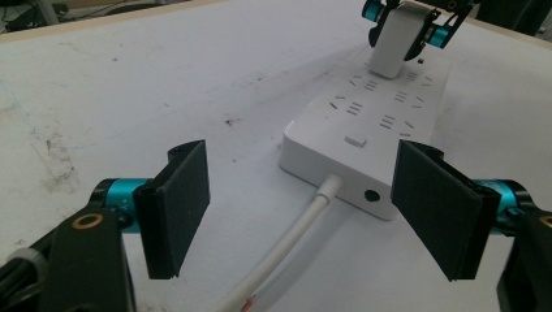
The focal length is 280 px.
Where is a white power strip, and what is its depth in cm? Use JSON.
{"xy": [370, 111], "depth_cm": 21.0}
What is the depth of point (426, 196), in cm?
8.9
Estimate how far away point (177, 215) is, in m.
0.079
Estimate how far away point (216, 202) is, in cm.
17.6
